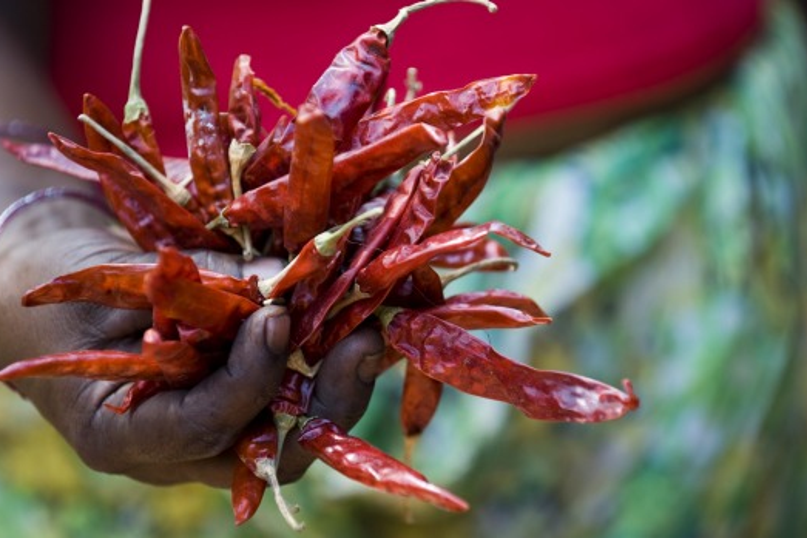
(1) If I drew a straight line from pixel (x=176, y=289) to the dried red chili at (x=502, y=372), how long would it be?
Solution: 9.9 centimetres
(2) How far apart are pixel (x=205, y=358) and pixel (x=272, y=426) in real space, point to point?
Solution: 3.0 centimetres
(3) Compute the depth of the dried red chili at (x=502, y=372) in camera coordinates.
Solution: 52.2 centimetres
(4) What is the distance between the camera and pixel (x=176, y=289)?
Solution: 49.3 centimetres
(5) Is pixel (x=272, y=426) less than 30 centimetres from the camera? Answer yes or no.
Solution: No
(6) Has pixel (x=205, y=358) got more than 20 centimetres of space between it and the camera? Answer yes or no.
Solution: Yes
